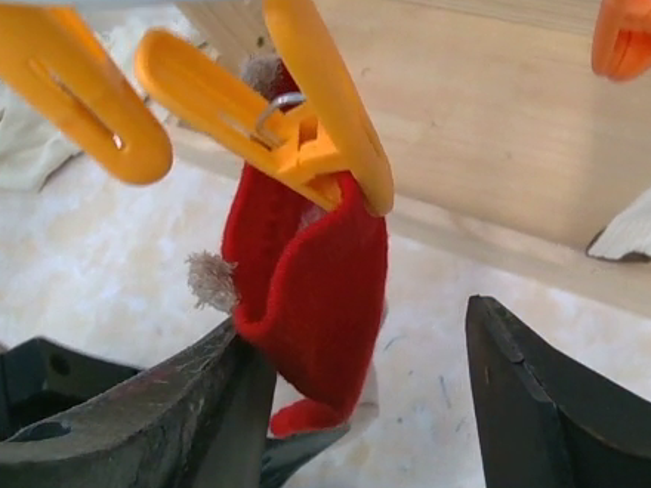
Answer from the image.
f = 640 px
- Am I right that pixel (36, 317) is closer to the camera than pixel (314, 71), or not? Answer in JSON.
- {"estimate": false}
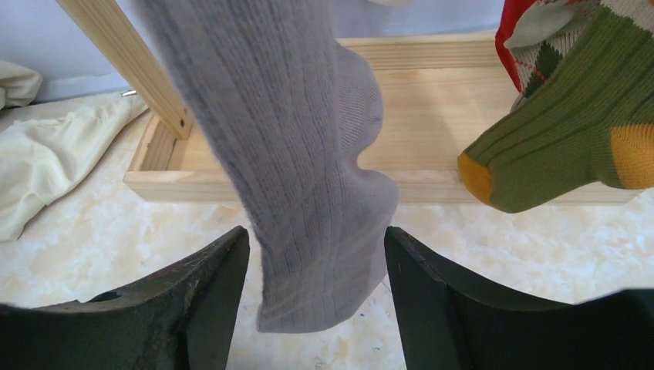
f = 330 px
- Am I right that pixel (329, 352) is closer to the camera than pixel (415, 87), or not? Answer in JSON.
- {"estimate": true}
